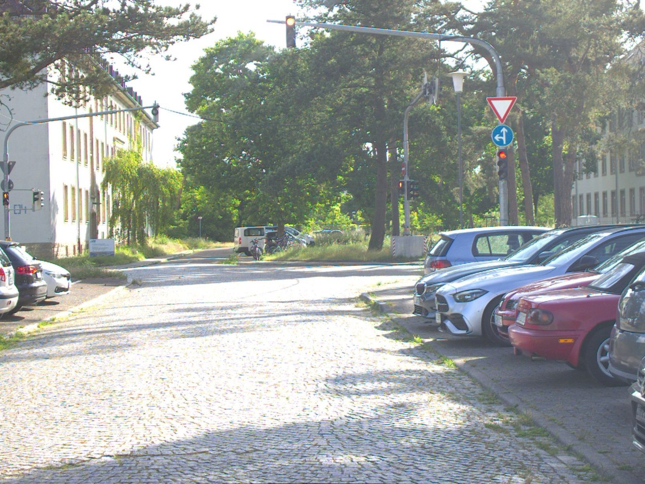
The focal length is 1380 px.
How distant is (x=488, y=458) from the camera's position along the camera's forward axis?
9.49 meters

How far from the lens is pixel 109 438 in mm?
10006

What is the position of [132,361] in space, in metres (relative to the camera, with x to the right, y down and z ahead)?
(-2.18, 1.36, 15.87)

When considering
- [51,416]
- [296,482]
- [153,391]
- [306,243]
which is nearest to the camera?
[296,482]

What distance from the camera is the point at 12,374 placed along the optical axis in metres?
15.0

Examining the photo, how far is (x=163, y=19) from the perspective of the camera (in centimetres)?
4098

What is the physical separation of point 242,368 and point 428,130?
48148 millimetres

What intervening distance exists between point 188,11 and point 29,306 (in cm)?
1704

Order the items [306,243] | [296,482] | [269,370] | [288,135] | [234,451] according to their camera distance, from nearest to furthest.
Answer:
[296,482] < [234,451] < [269,370] < [306,243] < [288,135]

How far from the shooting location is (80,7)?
4399 centimetres

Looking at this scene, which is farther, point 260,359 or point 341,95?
point 341,95

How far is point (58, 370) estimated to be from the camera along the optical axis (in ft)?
49.5

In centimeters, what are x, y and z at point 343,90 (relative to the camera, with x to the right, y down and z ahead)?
(95, -691, 6339)

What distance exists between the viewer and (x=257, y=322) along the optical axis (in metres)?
22.1

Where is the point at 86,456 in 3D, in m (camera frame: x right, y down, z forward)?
(-1.58, 1.43, 9.26)

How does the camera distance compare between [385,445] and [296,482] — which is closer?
[296,482]

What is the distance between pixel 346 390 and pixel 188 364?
2.97 metres

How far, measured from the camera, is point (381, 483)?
8.30m

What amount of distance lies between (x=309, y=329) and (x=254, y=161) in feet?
189

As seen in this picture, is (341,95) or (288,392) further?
(341,95)

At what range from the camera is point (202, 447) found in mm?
9641

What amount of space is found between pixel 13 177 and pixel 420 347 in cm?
5510

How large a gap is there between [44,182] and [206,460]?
2476 inches
